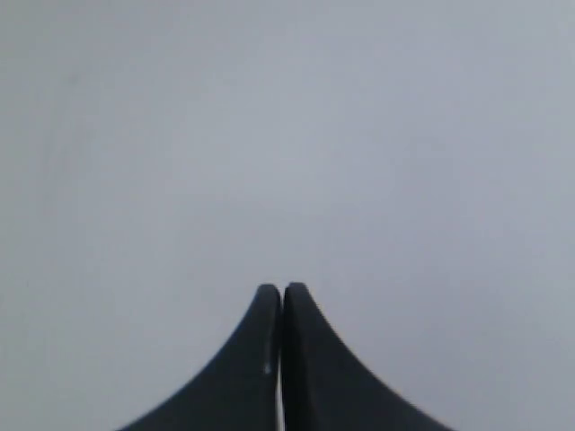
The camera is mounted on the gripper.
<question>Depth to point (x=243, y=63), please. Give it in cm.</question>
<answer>Around 38.0 centimeters.</answer>
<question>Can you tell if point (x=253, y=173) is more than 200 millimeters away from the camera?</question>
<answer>yes</answer>
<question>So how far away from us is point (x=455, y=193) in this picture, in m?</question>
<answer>0.313 meters or so.</answer>
